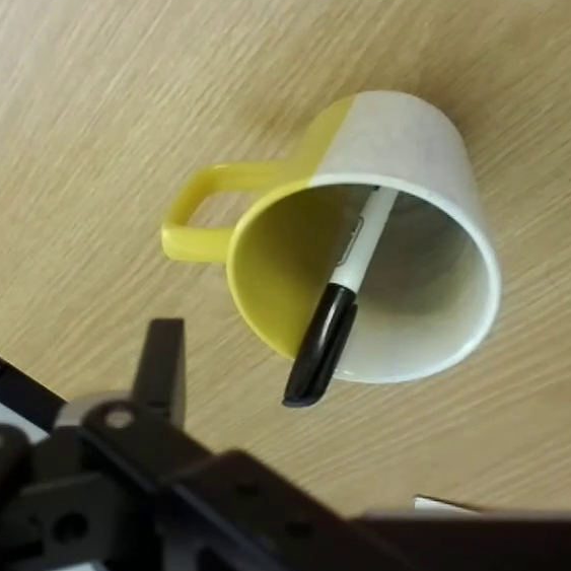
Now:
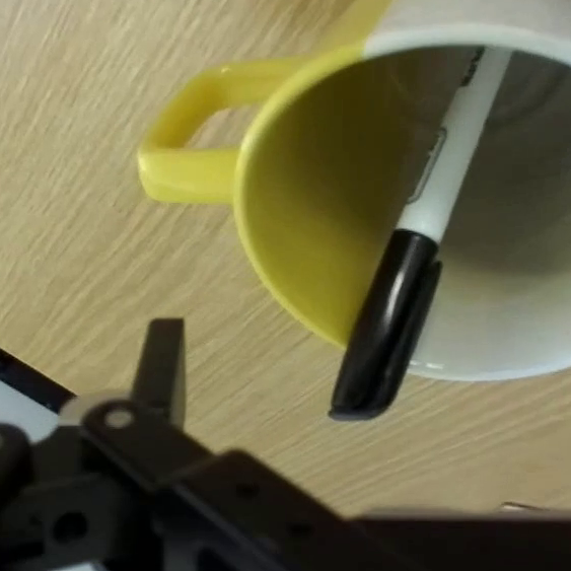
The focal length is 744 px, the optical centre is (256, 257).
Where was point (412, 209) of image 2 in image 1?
[339, 270]
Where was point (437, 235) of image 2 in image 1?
[355, 288]
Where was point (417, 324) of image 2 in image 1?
[340, 344]
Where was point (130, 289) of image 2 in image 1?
[127, 318]
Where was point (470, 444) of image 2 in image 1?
[389, 446]
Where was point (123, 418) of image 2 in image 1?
on the gripper
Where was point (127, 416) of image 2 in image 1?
on the gripper
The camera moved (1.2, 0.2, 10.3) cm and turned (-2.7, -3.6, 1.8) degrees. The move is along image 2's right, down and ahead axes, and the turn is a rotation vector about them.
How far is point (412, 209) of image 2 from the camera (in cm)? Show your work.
Same point in image 1: (339, 270)
Lens distortion: small
Corrected for the turn = (339, 270) rotated by (2.7, 3.6, -1.8) degrees = (387, 232)
Disparity in x = 387 - 412 = -25 px
Pixels from centre = 387 - 256 = 131 px
Depth = (focal length · move right - pixels from centre · move ahead) / disparity = (744 · 1.2 - 131 · 10.3) / (-25) = (892.8 - 1349.3) / (-25) = -456.5 / (-25) = 18.3 cm
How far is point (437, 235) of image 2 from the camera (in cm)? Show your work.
Same point in image 1: (355, 288)
Lens distortion: small
Corrected for the turn = (355, 288) rotated by (2.7, 3.6, -1.8) degrees = (403, 249)
Disparity in x = 403 - 437 = -34 px
Pixels from centre = 403 - 256 = 147 px
Depth = (focal length · move right - pixels from centre · move ahead) / disparity = (744 · 1.2 - 147 · 10.3) / (-34) = (892.8 - 1514.1) / (-34) = -621.3 / (-34) = 18.3 cm
